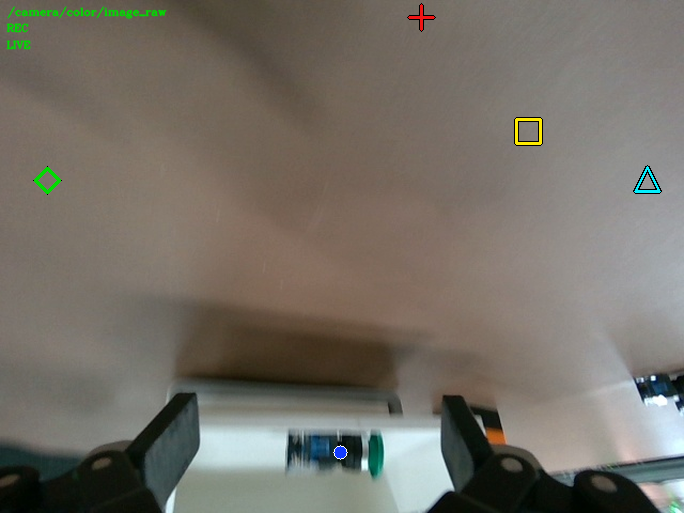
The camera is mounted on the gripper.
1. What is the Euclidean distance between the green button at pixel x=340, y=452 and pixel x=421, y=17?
47.4 centimeters
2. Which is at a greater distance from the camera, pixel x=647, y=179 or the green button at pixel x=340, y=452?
the green button at pixel x=340, y=452
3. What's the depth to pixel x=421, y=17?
16.2 centimeters
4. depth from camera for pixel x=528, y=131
21.0 centimeters
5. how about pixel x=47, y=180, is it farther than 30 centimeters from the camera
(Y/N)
N
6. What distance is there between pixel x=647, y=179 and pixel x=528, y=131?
9.2 centimeters
